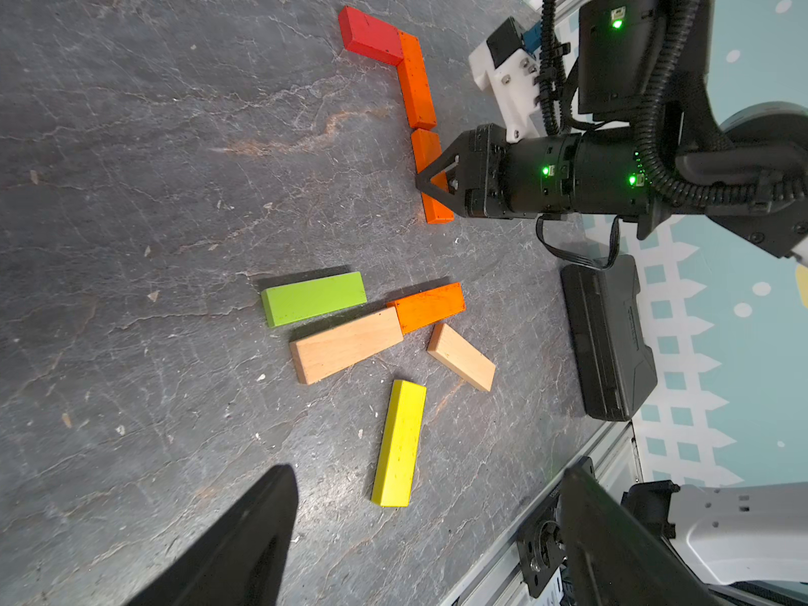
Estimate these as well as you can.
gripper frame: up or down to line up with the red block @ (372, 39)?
Up.

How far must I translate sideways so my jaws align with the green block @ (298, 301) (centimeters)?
8.8 cm left.

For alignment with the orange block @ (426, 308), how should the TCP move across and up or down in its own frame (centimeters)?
0.2 cm right / 6.6 cm down.

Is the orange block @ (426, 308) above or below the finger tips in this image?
Above.

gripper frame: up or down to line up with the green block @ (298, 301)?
Down.

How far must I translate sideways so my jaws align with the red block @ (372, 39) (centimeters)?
4.9 cm left.

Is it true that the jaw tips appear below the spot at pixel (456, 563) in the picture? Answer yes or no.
No.

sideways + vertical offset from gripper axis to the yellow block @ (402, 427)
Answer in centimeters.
1.8 cm left / 13.0 cm down.

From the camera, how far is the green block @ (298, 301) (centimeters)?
23.6 cm.

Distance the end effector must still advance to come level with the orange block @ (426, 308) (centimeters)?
21.5 cm.

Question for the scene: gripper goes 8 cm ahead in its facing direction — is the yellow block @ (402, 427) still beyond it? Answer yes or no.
Yes.

